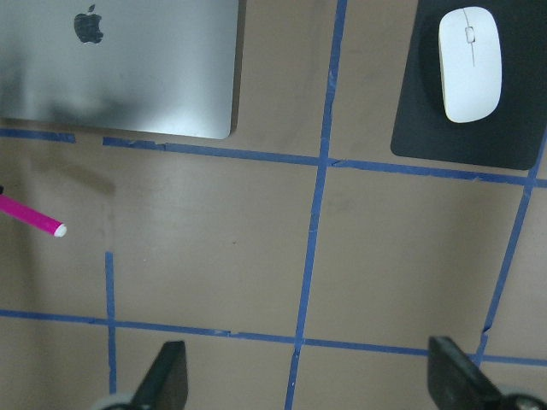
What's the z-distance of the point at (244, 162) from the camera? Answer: 45.0cm
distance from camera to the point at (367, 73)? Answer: 41.9cm
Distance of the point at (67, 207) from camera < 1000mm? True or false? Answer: True
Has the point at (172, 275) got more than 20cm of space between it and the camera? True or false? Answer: True
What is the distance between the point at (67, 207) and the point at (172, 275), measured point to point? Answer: 14.8cm
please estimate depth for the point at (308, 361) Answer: 52.7cm
